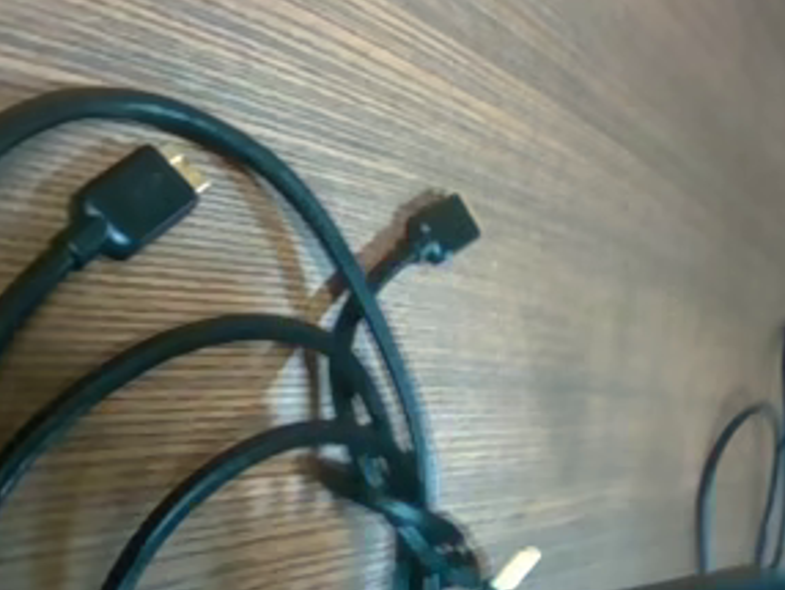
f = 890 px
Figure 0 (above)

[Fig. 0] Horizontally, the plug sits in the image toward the left.
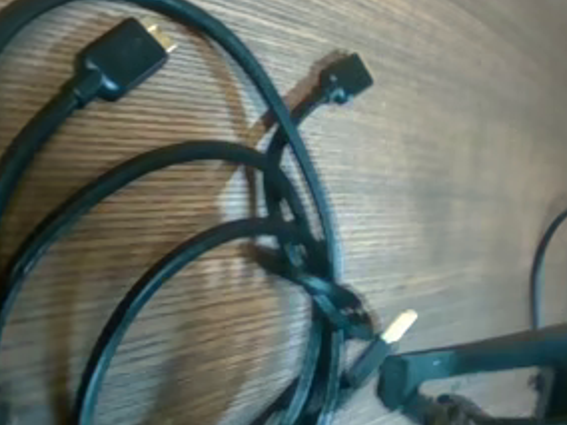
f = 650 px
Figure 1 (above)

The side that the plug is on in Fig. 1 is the left.
